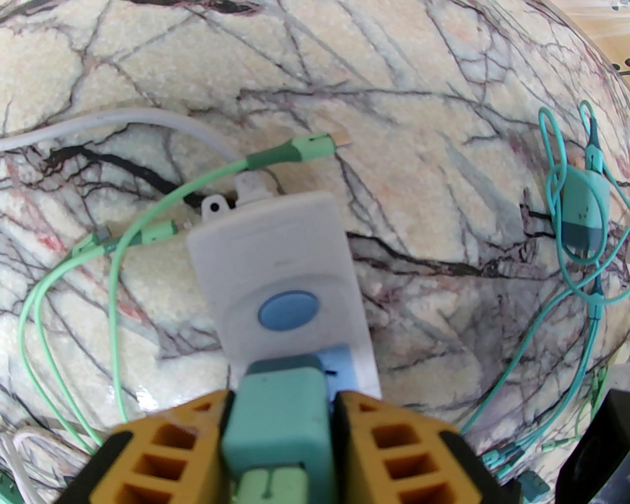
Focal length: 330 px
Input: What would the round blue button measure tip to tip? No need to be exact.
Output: 2 cm.
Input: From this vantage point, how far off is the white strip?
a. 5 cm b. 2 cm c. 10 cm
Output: c. 10 cm
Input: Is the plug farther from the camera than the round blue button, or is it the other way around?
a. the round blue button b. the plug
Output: a. the round blue button
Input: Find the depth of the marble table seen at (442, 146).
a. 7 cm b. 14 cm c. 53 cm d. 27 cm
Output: b. 14 cm
